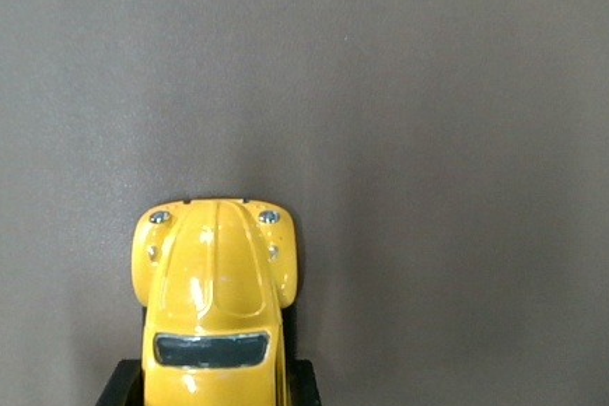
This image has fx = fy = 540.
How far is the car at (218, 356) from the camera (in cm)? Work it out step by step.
True size ≈ 3.6 cm
Edges: (142, 356), (284, 356)
Apparent size = 284 − 142 = 142 px
Depth = focal length × true size ÷ apparent size = 540 × 3.6 ÷ 142 = 13.7 cm
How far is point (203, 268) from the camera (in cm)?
13.9
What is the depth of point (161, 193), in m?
0.165
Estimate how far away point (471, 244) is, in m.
0.164
